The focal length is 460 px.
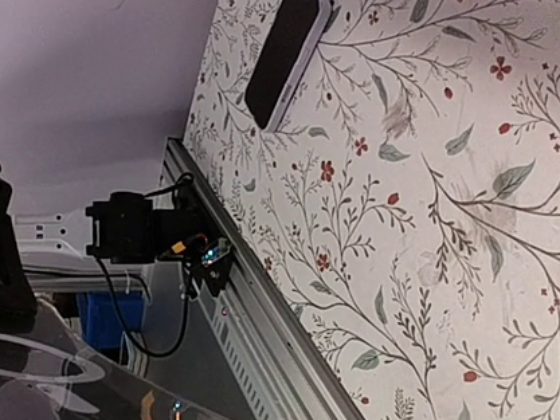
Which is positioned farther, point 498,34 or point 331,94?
point 331,94

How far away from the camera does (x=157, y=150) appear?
75.7 cm

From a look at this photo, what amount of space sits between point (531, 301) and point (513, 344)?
0.089 feet

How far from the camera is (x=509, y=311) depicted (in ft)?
0.766

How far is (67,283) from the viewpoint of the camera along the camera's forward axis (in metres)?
0.787

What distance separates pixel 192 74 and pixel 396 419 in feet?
1.967

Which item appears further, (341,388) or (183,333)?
(183,333)

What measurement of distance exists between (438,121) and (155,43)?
1.694 ft

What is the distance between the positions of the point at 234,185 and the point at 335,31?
230 millimetres

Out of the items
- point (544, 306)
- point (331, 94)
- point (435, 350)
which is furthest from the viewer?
point (331, 94)

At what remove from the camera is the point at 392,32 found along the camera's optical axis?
318 millimetres

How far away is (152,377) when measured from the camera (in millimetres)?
817

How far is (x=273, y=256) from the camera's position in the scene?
18.02 inches

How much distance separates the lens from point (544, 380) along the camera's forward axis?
0.686 feet

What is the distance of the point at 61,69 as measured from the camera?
0.610 m

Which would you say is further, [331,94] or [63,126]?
[63,126]

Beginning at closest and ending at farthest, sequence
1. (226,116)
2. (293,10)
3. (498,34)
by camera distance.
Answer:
(498,34) → (293,10) → (226,116)

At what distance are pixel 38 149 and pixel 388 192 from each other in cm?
57.6

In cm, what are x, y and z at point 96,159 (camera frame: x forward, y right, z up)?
(71.3, -30.3, 8.6)

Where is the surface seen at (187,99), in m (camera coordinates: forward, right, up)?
(0.734, -0.152, 0.183)

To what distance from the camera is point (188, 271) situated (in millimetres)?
655

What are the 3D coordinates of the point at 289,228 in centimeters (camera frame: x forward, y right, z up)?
(43.2, 0.9, -1.8)

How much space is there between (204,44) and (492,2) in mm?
536
